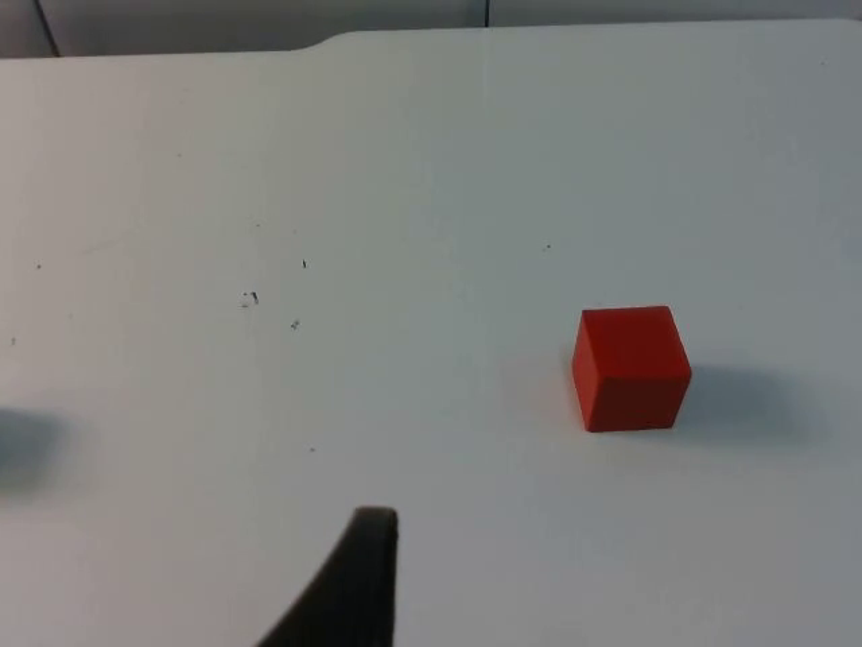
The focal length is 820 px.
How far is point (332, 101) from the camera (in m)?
0.69
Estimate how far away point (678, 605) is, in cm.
40.2
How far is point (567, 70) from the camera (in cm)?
71.6
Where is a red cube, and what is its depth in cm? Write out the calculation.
Location: (629, 363)
Opposite edges: (628, 307), (634, 428)
Size in the image = √((634 − 628)² + (428 − 307)²) = 121 px
True size ≈ 6.9 cm
Distance from the camera = focal length × true size / size in the image = 820 × 6.9 / 121 = 46.8 cm
